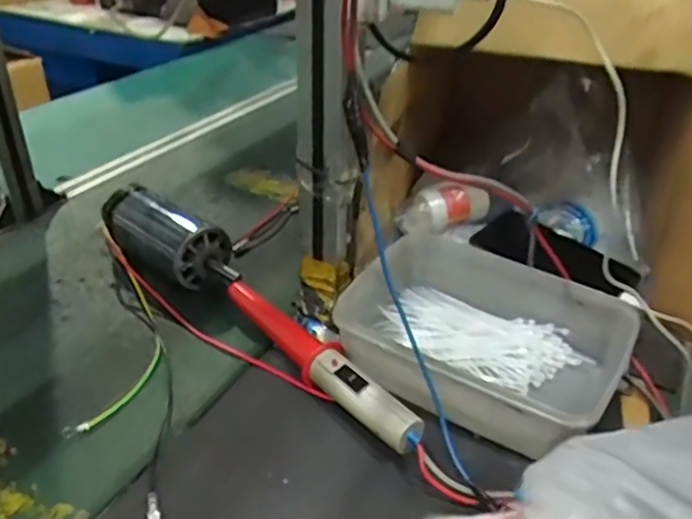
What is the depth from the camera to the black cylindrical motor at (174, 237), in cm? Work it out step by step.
Opposite edges: (106, 199), (227, 264)
Real span across the view ≈ 14.6 cm
Apparent span = √((227 − 106)² + (264 − 199)²) = 137 px
Focal length ≈ 650 px
Distance from the camera = focal length × real span / apparent span = 650 × 14.6 / 137 = 69.3 cm
